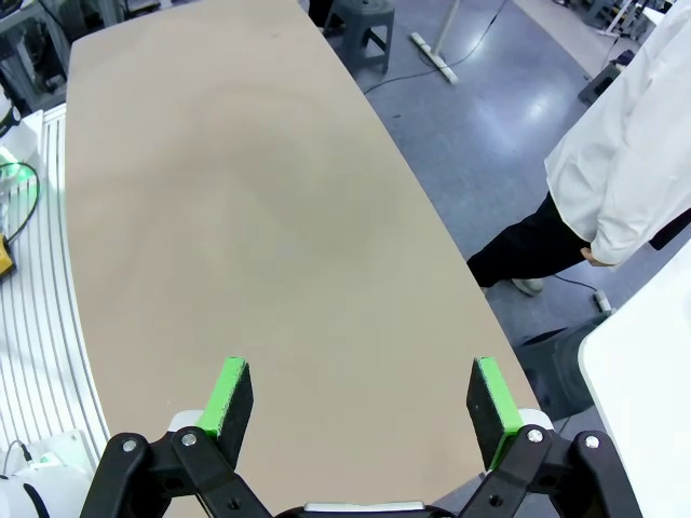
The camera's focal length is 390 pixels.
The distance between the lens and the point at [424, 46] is 2.2 m.
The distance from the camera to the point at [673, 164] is 0.6 m.
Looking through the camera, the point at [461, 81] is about 2.2 m away.
